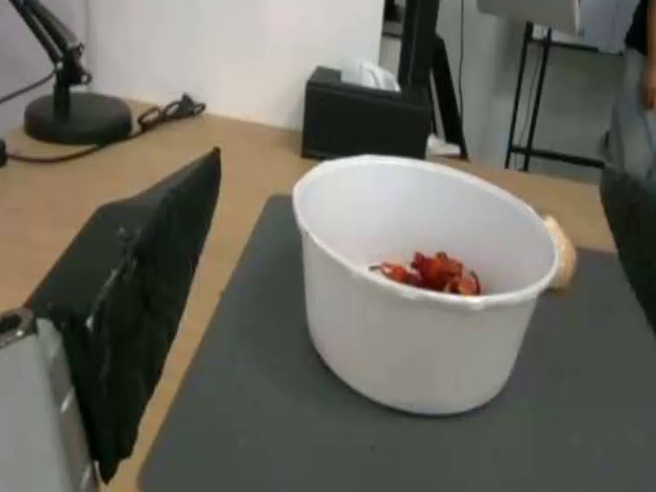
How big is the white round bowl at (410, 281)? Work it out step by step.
Real span ≈ 18.1 cm
Opposite edges: (301, 232), (525, 334)
Span in pixels = sqrt((525 - 301)^2 + (334 - 232)^2) = 246 px
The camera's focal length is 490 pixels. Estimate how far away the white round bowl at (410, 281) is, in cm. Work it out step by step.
Depth = focal length * real span / span in pixels = 490 * 18.1 / 246 = 36.1 cm
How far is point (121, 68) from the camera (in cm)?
89.0
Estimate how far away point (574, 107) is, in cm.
300.1
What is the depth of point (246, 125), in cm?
87.9
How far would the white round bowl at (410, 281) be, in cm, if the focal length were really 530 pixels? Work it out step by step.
Depth = focal length * real span / span in pixels = 530 * 18.1 / 246 = 39.0 cm
